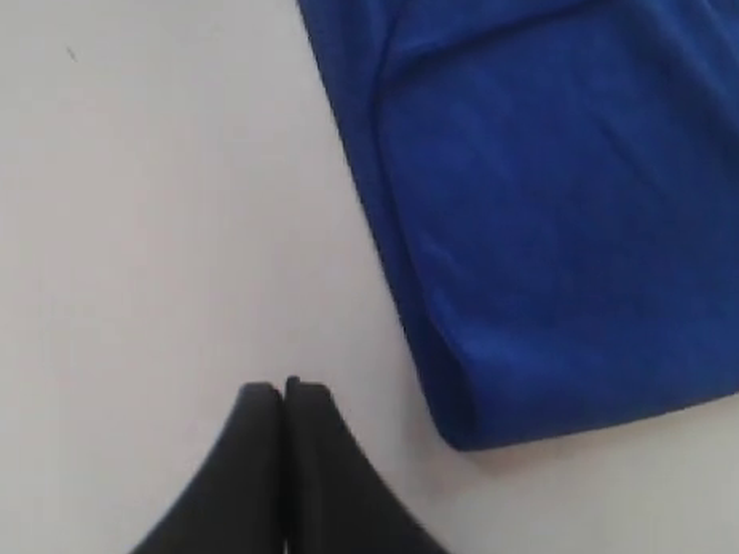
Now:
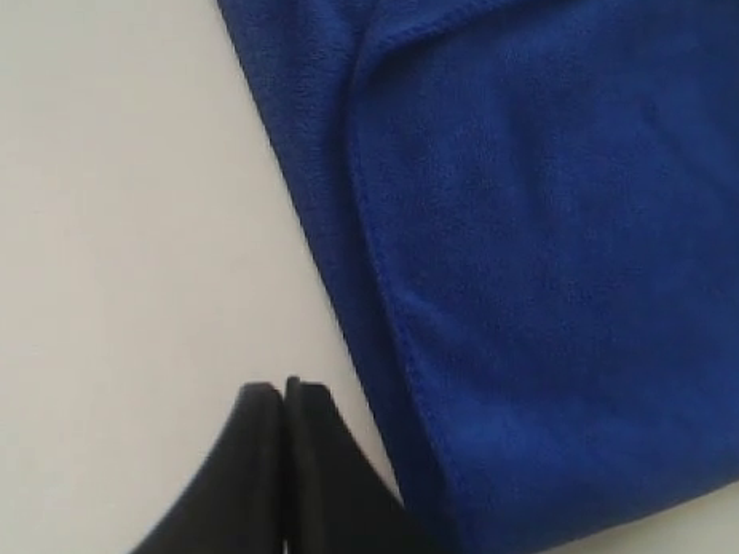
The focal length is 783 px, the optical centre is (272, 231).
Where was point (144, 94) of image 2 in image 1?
[239, 67]
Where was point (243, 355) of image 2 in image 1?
[304, 270]
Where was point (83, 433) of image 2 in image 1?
[178, 311]
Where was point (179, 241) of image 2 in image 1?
[259, 178]
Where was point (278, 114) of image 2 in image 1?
[341, 95]
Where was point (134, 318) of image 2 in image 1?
[222, 230]
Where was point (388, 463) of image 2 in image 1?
[412, 368]
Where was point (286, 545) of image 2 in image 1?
on the gripper
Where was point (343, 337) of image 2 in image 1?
[381, 268]
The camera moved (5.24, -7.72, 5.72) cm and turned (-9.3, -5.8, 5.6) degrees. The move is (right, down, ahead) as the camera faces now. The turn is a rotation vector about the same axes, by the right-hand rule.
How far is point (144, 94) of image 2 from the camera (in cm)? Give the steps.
Same point in image 1: (239, 67)
Lens distortion: small
Without the rotation = (239, 67) rotated by (9.3, 5.8, -5.6) degrees = (296, -71)
Shift in y = -71 - 94 = -165 px
Pixels from centre = -71 - 231 = -302 px
Depth = (focal length * move down - pixels from centre * move ahead) / shift = (783 * (-7.72) - (-302) * 5.72) / (-165) = (-6044.76 - (-1727.44)) / (-165) = -4317.32 / (-165) = 26.2 cm
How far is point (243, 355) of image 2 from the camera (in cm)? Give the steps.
Same point in image 1: (304, 270)
Lens distortion: small
Without the rotation = (304, 270) rotated by (9.3, 5.8, -5.6) degrees = (382, 135)
Shift in y = 135 - 355 = -220 px
Pixels from centre = 135 - 231 = -96 px
Depth = (focal length * move down - pixels from centre * move ahead) / shift = (783 * (-7.72) - (-96) * 5.72) / (-220) = (-6044.76 - (-549.12)) / (-220) = -5495.64 / (-220) = 25.0 cm
